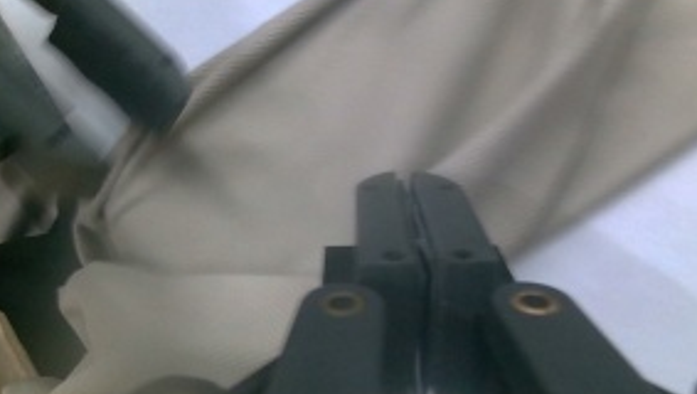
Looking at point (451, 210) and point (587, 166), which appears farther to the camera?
point (587, 166)

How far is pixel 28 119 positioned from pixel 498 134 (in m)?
0.11

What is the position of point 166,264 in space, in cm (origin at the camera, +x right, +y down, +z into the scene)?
(-5.3, 2.0, 15.6)

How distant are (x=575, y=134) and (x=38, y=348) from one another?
25.7 cm

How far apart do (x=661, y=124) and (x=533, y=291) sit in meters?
0.09

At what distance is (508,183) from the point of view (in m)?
0.13

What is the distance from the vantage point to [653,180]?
0.14 meters

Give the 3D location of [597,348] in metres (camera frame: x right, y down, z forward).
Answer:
(0.027, 0.017, 0.059)

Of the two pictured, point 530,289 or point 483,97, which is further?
point 483,97

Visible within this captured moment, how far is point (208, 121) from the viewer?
0.574ft

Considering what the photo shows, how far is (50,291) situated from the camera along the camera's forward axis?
0.28 metres

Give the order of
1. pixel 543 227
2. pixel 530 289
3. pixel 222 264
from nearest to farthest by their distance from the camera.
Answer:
pixel 530 289 < pixel 543 227 < pixel 222 264

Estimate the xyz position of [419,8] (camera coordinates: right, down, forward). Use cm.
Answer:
(2.3, -6.1, 17.0)

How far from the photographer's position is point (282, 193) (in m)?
0.16

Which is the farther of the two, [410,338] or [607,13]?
[607,13]

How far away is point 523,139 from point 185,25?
14.2cm

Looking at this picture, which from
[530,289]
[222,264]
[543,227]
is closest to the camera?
[530,289]

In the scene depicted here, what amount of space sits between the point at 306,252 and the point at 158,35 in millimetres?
125

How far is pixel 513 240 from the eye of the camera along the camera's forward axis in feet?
0.41

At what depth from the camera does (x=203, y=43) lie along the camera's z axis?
0.20 meters

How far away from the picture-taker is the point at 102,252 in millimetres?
167

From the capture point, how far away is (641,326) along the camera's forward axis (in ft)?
0.40
